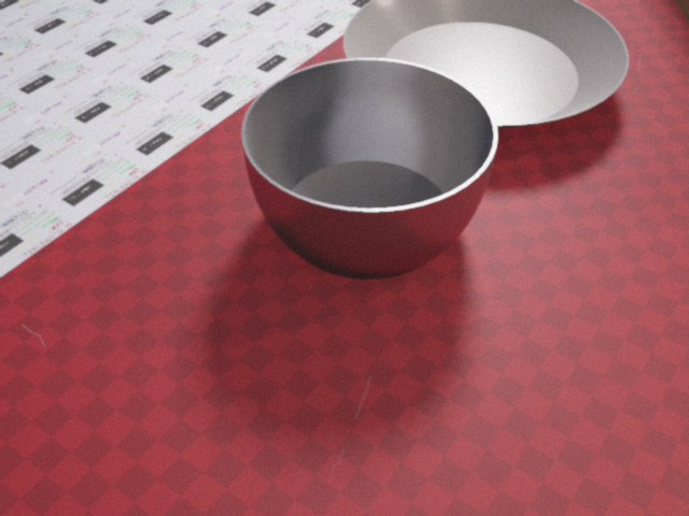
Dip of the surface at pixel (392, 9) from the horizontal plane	41°
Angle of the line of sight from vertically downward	44°
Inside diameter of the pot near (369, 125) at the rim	10 cm
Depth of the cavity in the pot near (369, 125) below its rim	5 cm
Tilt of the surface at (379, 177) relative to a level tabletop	0°
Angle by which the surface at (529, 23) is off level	38°
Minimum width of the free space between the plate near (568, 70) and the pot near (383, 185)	1 cm
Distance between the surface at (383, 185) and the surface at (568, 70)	15 cm
